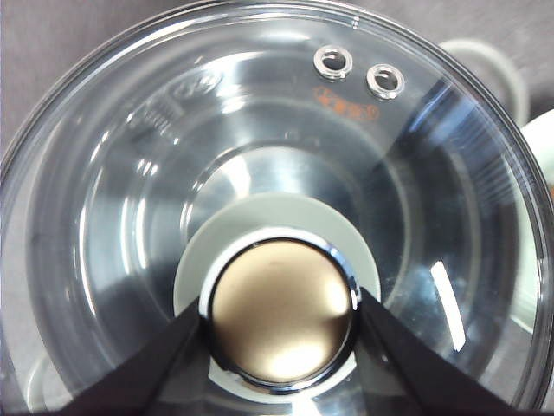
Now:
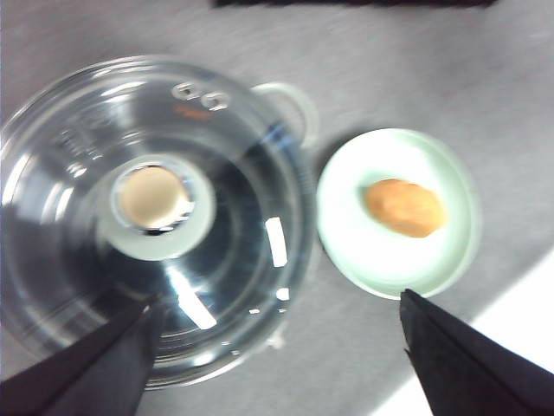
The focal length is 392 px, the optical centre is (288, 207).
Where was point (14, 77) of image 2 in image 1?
out of view
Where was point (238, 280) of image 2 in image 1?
hidden
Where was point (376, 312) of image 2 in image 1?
hidden
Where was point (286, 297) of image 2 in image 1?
hidden
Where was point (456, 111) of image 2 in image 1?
out of view
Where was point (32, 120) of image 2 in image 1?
[98, 98]
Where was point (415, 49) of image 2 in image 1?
out of view
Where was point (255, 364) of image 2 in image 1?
hidden
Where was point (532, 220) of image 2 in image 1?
out of view
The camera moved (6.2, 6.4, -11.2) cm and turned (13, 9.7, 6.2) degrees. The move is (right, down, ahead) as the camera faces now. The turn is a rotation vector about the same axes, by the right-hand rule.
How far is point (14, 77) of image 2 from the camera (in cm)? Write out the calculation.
Match in image 1: out of view, so can't triangulate
Estimated depth ≈ 42.3 cm
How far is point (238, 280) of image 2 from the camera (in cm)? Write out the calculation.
Match in image 1: hidden, so can't triangulate
Estimated depth ≈ 39.2 cm
